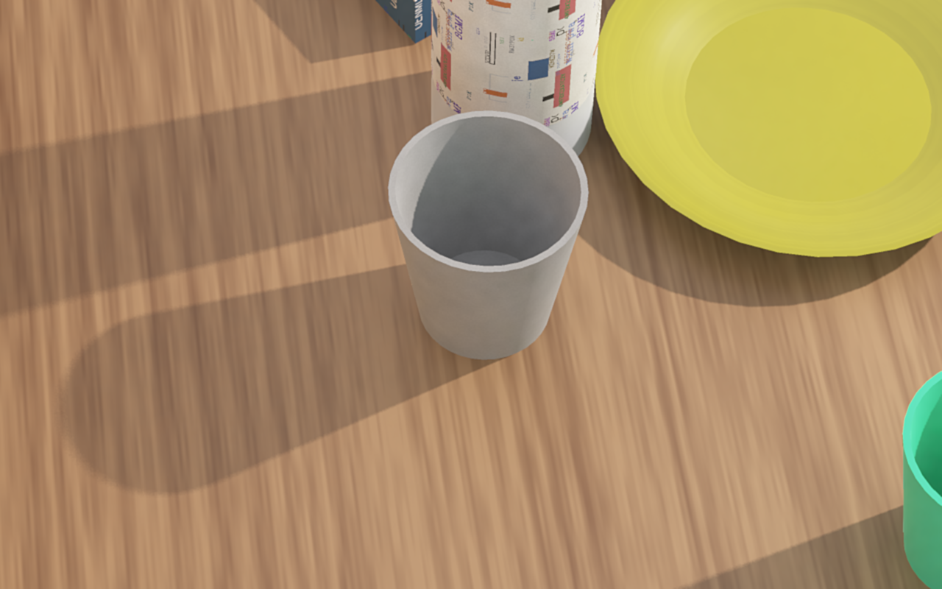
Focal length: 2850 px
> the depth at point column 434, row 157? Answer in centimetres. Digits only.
125
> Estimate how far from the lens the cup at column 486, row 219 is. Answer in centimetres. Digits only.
129
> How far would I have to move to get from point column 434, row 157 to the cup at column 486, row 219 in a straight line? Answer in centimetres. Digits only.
5
